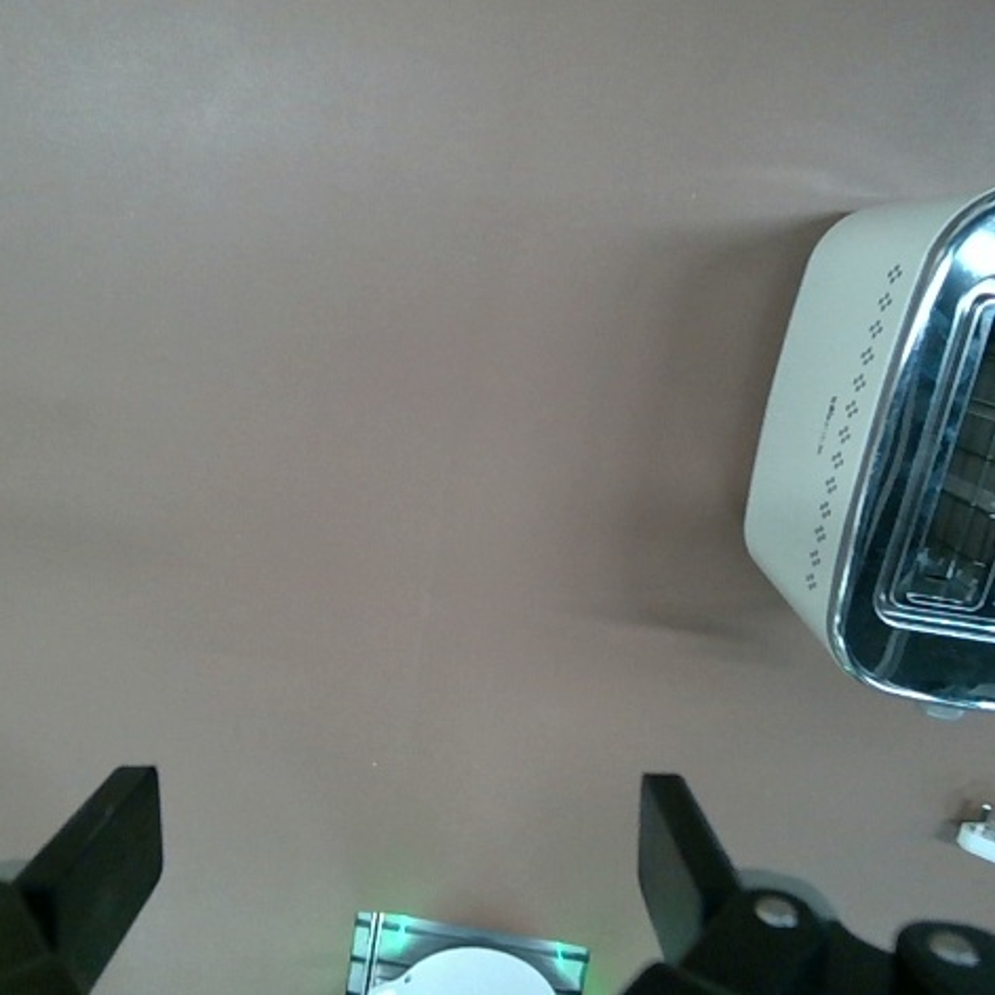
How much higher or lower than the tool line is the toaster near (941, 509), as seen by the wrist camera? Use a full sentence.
Viewed through the wrist-mounted camera, the toaster near (941, 509) is displaced vertically from the gripper's boresight by 2 cm up.
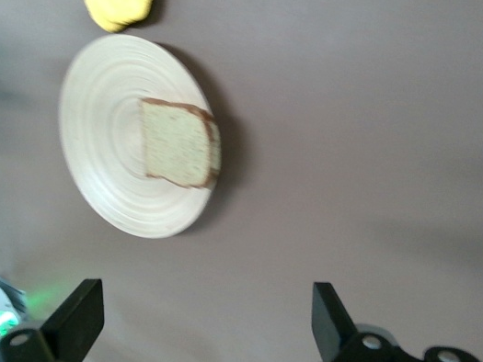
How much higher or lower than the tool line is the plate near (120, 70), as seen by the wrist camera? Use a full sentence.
Viewed through the wrist-mounted camera, the plate is displaced vertically from the gripper's boresight by 15 cm up.
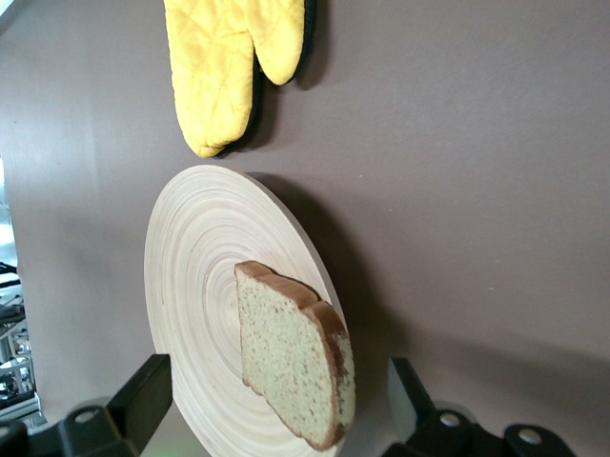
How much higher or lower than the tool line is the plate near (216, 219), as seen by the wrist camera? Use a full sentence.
Viewed through the wrist-mounted camera, the plate is displaced vertically from the gripper's boresight by 5 cm up.
